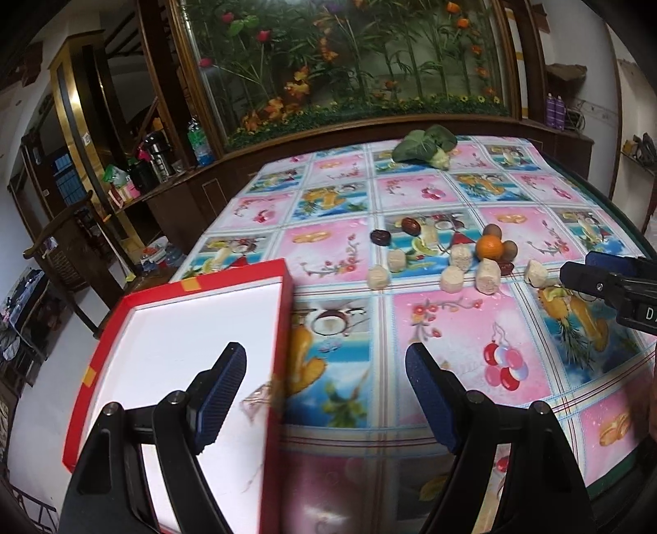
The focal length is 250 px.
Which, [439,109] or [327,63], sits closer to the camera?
[327,63]

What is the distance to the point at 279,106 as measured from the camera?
3.694ft

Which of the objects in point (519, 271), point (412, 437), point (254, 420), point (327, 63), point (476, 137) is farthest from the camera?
point (327, 63)

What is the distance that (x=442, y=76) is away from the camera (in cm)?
94.3

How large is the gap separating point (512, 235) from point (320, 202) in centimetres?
30.7

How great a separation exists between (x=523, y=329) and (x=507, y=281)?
60 millimetres

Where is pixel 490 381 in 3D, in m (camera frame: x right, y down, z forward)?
(0.121, 0.076, 0.147)

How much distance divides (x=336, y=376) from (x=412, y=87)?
4.762ft

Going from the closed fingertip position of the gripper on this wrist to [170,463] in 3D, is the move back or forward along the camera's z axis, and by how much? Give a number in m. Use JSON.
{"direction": "back", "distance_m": 0.089}

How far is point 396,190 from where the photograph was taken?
400 millimetres

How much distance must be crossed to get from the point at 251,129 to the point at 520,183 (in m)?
1.37

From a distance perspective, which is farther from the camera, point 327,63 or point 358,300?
point 327,63

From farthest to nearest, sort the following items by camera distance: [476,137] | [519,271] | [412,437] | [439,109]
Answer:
[439,109] > [476,137] > [519,271] > [412,437]

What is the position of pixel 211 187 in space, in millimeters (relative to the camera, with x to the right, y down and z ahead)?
(-693, -548, 1350)

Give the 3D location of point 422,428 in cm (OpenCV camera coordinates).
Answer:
(6.4, 10.0, 13.8)

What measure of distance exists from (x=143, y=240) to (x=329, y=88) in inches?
70.74

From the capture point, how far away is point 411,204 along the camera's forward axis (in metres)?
0.35

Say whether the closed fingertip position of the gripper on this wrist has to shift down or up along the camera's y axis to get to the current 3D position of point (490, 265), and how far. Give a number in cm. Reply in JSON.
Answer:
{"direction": "up", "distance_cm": 4.7}

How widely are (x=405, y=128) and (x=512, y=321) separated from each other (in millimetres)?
1245

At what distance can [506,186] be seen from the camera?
34.9cm

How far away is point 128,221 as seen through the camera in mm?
1529

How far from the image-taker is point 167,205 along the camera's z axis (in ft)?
4.42

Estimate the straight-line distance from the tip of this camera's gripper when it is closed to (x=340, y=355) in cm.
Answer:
7.7

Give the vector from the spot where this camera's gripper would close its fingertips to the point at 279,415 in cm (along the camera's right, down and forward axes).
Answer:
(-3.1, 5.6, 1.8)

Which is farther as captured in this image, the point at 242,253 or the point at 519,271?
the point at 242,253

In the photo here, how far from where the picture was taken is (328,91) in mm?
1081

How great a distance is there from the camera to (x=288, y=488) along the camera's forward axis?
0.400 ft
